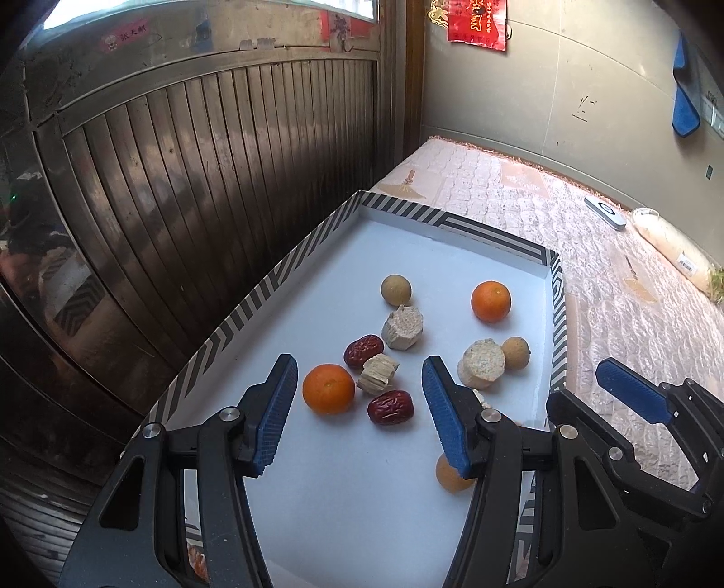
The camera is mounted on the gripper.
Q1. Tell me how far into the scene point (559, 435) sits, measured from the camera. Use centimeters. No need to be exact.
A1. 6 cm.

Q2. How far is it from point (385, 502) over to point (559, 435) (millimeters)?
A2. 112 mm.

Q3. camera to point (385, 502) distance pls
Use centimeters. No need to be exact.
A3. 13 cm.

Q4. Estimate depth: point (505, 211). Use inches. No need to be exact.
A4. 14 in.

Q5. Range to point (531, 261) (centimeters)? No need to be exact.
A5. 24 cm.

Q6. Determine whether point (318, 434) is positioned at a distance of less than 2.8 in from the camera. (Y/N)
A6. N.

